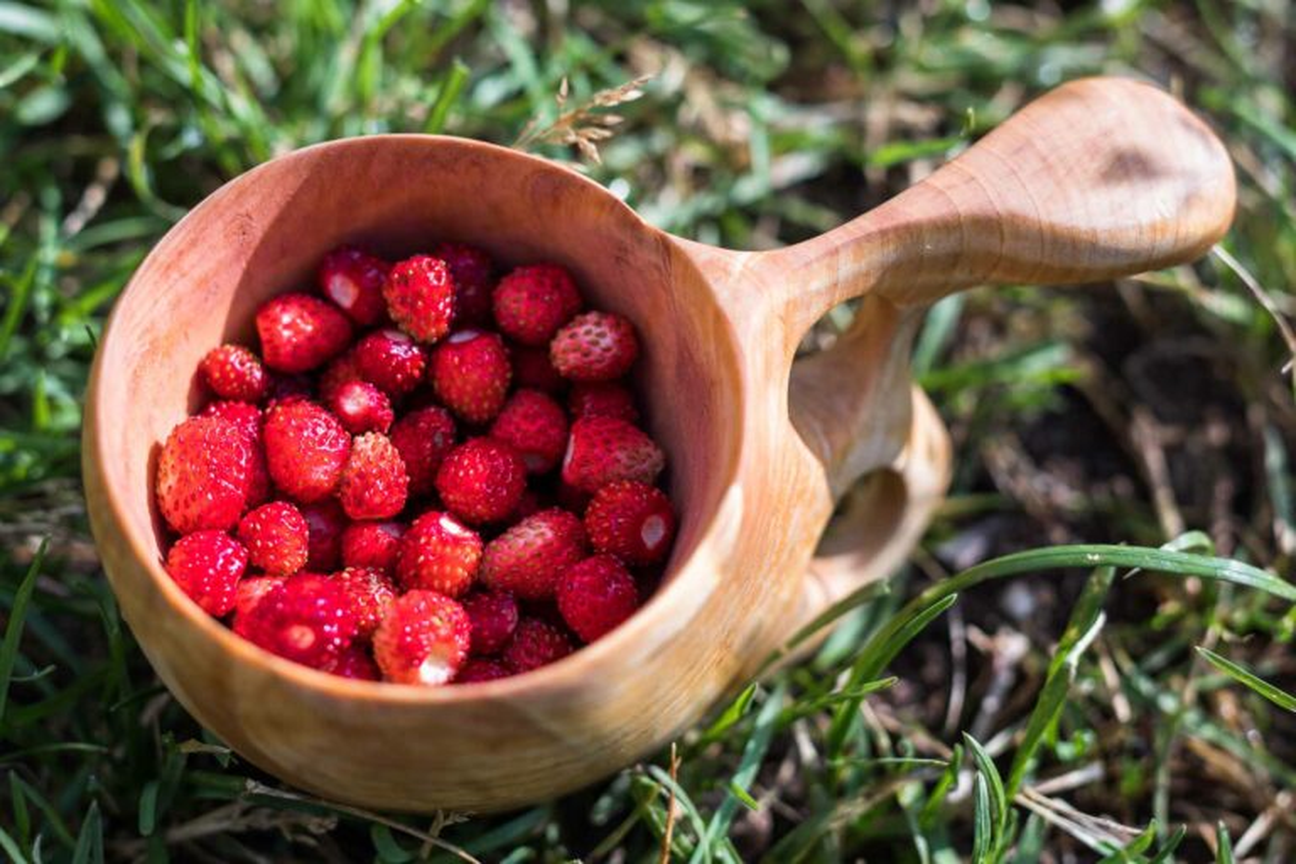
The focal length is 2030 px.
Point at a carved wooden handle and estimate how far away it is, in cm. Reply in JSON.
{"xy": [1036, 206], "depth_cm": 26.9}
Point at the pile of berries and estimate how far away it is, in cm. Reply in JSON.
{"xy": [419, 471], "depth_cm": 27.6}
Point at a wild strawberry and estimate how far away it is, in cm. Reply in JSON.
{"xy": [302, 621], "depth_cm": 24.7}
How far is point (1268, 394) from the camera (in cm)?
35.2
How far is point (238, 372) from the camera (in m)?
0.270
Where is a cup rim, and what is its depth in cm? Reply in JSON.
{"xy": [387, 691], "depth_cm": 22.5}
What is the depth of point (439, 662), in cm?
24.9
